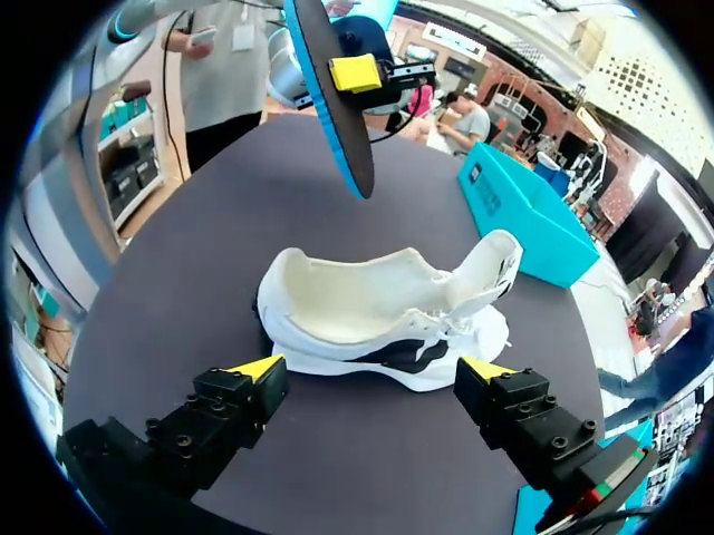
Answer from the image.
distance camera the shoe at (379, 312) about 22.0 cm
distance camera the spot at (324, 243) about 33.7 cm
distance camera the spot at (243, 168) about 40.8 cm
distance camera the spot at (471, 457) about 19.4 cm
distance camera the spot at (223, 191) about 35.2 cm
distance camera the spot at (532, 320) about 35.8 cm
